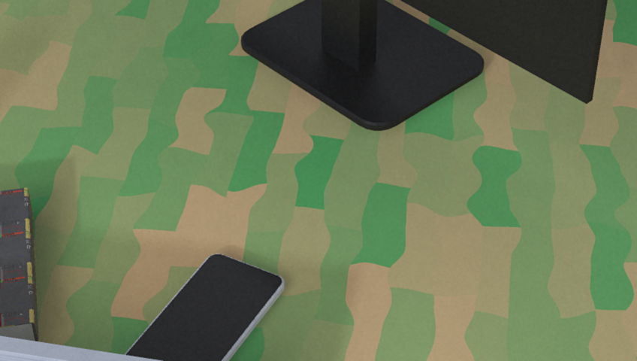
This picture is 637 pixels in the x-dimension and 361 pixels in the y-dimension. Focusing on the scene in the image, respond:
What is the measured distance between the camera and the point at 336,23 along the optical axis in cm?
139.5

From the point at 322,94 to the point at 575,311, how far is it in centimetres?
36.2

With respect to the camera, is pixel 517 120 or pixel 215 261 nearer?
pixel 215 261

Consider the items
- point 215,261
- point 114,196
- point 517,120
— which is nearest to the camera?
point 215,261

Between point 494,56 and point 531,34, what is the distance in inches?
8.38

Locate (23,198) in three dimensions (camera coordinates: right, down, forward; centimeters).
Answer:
(-26.3, 1.6, 122.8)

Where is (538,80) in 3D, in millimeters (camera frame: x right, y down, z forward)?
(225, -103, 1408)

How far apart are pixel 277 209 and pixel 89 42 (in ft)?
1.111

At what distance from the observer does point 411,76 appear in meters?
1.397

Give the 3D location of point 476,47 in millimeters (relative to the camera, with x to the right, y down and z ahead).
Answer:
(167, -140, 1452)

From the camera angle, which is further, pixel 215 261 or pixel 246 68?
pixel 246 68

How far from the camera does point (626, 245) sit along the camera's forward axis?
1219mm

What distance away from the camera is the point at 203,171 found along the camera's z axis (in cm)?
130.2

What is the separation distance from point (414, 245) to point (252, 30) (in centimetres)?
36.0

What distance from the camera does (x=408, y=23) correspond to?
4.822 ft

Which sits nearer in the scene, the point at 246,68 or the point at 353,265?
the point at 353,265

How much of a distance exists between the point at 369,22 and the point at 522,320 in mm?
375

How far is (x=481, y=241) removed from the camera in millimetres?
1224

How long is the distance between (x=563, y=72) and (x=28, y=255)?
492 mm

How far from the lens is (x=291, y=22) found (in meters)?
1.474

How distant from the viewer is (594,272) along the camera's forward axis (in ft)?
3.916

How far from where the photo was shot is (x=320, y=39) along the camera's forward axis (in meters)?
1.448

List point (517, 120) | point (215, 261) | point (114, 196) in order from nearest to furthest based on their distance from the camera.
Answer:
point (215, 261) → point (114, 196) → point (517, 120)
